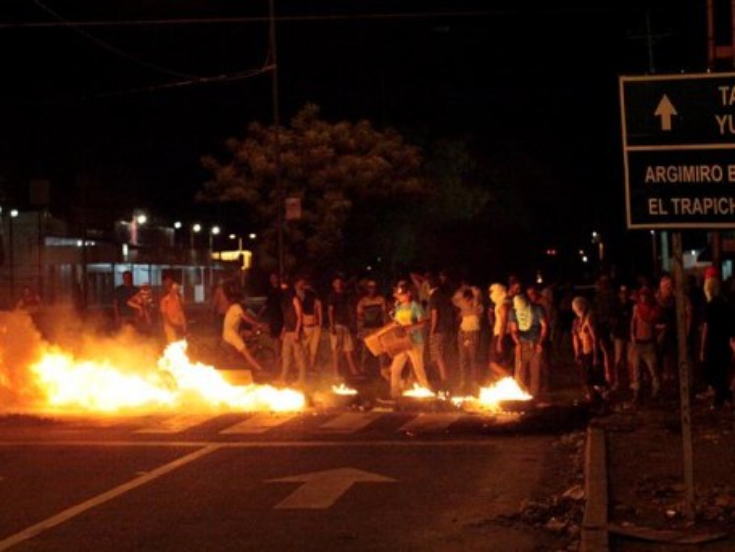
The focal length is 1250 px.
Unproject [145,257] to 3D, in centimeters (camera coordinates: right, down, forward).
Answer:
(-1212, -101, 6864)

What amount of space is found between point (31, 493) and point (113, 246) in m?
54.1

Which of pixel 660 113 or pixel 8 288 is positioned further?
pixel 8 288

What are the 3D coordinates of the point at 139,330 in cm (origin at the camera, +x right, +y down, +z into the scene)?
(-409, 97, 2253)

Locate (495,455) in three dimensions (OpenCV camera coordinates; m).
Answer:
(1.37, 1.92, 13.39)

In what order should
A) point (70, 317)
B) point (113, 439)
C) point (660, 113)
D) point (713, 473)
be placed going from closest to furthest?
point (660, 113)
point (713, 473)
point (113, 439)
point (70, 317)

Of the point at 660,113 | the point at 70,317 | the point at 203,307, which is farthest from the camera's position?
the point at 203,307

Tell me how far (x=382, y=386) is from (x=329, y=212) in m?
14.7

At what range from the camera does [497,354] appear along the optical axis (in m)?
19.2

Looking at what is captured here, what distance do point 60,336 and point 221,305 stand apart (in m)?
3.16

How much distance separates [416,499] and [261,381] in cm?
1026

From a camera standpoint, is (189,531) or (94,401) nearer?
(189,531)

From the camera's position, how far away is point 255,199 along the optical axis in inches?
1378

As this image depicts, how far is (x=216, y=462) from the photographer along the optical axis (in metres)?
13.0

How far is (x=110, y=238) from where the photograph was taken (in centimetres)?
6809

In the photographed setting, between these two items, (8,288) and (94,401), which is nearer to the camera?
(94,401)

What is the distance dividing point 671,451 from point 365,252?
25745 millimetres

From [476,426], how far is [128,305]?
371 inches

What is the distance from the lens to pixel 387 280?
40934 millimetres

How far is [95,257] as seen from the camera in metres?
61.8

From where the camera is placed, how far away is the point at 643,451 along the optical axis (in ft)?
42.2

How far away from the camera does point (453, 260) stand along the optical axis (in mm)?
44575

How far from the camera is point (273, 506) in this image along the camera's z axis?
10.5 m
